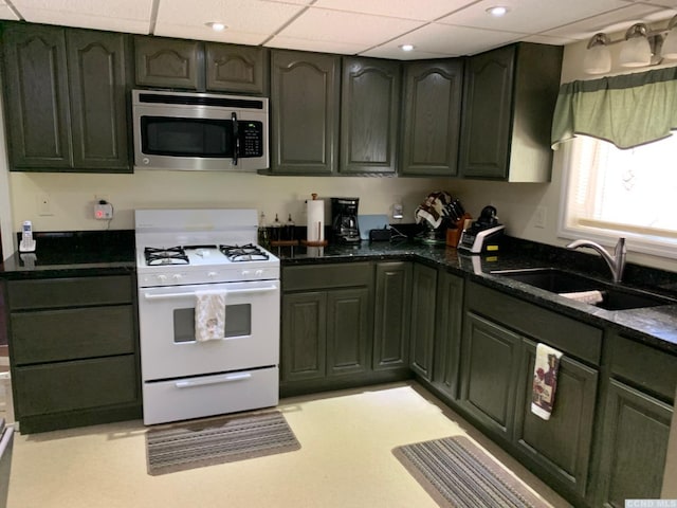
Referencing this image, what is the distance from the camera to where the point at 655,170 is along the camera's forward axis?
2631 millimetres

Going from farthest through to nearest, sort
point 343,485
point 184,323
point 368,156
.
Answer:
point 368,156 > point 184,323 > point 343,485

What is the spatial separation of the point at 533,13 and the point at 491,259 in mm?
1388

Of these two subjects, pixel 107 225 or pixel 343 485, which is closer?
pixel 343 485

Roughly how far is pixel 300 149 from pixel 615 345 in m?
2.09

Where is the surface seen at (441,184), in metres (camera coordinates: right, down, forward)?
(0.79, -0.53, 4.03)

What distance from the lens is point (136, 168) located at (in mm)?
3041

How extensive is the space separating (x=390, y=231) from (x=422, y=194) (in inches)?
16.3

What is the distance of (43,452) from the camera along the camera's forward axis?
2615mm

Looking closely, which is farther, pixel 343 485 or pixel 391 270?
pixel 391 270

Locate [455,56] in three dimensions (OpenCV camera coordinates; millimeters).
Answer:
(738, -1246, 3316)

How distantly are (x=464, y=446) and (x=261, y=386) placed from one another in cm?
118

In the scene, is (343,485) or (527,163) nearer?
(343,485)

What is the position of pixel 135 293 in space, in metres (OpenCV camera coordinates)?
(-1.07, 0.21, 2.77)

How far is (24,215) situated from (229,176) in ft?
3.99

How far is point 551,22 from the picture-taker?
2492 mm

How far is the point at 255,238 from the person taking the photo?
350 cm

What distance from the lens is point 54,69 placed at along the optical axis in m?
2.78

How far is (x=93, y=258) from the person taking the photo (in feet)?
9.45

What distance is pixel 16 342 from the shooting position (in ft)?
8.64

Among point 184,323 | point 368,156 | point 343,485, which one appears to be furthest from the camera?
point 368,156

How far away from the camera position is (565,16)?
238 centimetres

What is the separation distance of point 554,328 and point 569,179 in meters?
1.13
